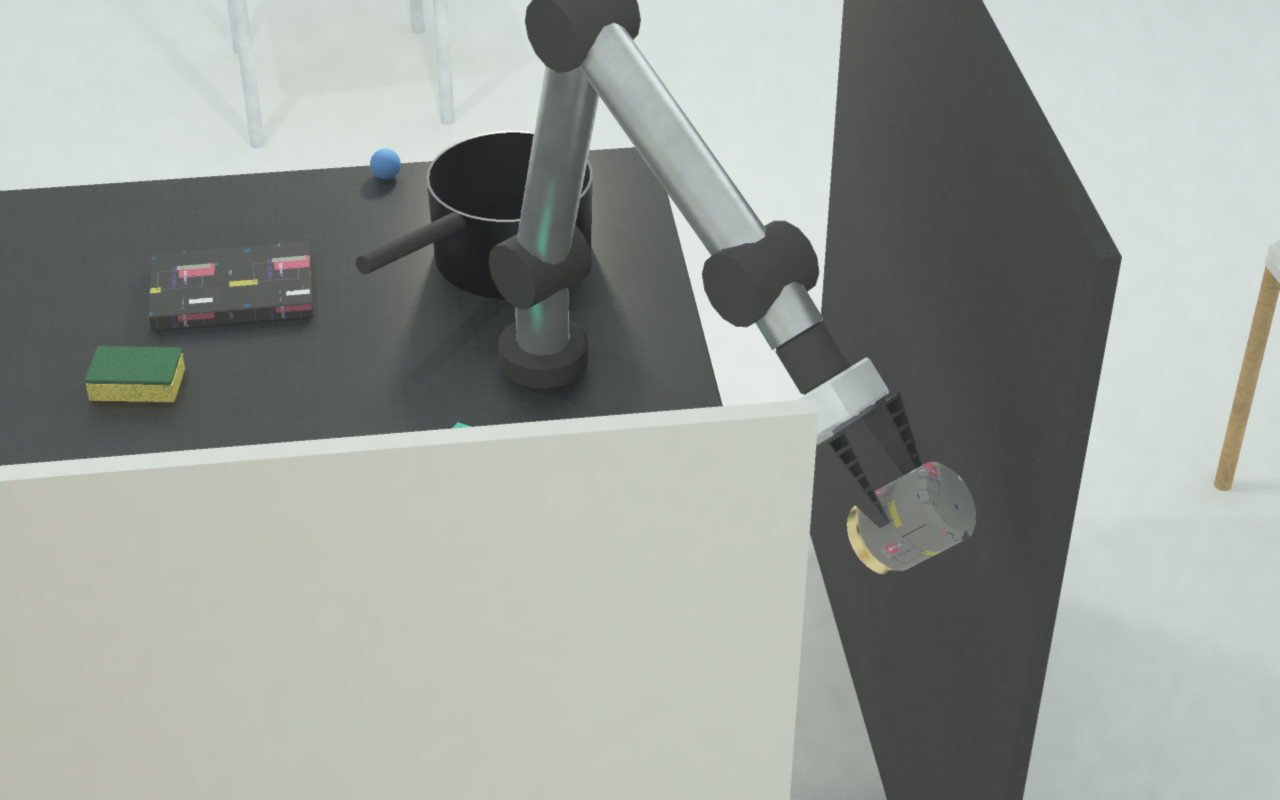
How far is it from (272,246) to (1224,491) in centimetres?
161.1

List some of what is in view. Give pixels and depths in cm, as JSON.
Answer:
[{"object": "sponge", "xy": [135, 374], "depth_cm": 232.2}, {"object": "jar", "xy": [915, 519], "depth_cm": 195.7}]

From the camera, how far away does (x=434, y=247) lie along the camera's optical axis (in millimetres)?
2524

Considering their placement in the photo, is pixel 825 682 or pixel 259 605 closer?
pixel 259 605

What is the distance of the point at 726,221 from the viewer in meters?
1.995

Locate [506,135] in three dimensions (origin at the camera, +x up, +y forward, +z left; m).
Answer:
(0.328, 2.567, 0.166)

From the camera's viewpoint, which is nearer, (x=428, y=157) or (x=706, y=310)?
(x=706, y=310)

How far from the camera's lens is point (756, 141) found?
13.462 ft

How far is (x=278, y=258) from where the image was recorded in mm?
2519

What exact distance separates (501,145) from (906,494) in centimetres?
84.7

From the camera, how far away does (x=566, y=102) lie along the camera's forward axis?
2.089 meters

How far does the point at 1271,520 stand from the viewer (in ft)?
10.642

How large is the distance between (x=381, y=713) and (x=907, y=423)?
1.931ft

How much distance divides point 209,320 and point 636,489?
2.601ft

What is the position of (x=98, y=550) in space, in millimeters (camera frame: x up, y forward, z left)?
(-132, 1816, 475)

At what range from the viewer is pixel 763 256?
198.1 cm

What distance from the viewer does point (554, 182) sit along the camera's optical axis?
2.170 m

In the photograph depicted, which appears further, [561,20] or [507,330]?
[507,330]
